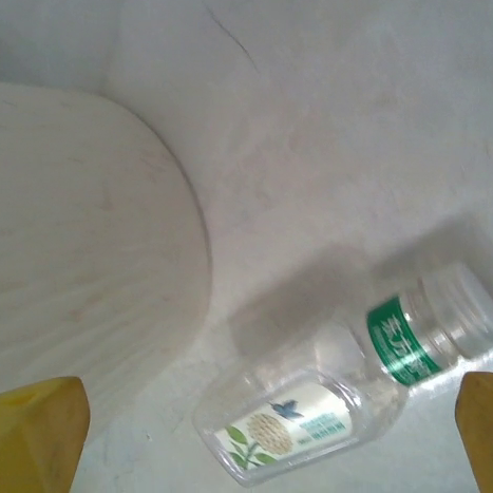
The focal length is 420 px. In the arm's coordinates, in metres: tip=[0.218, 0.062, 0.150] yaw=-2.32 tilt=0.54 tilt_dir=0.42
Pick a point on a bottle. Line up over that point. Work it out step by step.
Bottle: at (322, 395)
Spot straight below the gripper: (401, 248)
Offset right in the picture ≈ -0.020 m
Offset up in the picture ≈ -0.058 m
Picture right, in the arm's axes = (cos(yaw), sin(yaw)) = (cos(-2.32), sin(-2.32)) = (-0.681, -0.732)
Picture up, in the arm's axes = (-sin(yaw), cos(yaw)) = (0.732, -0.681)
Move = offset right × picture right + offset up × picture up = -0.020 × (-0.681, -0.732) + (-0.058) × (0.732, -0.681) = (-0.029, 0.054) m
Goal = tip + move = (0.218, 0.062) + (-0.029, 0.054) = (0.189, 0.116) m
Length of the move = √((-0.029)² + 0.054²) = 0.061 m
Lined up before moving (within 0.02 m)? 0.061 ≥ 0.02, so no
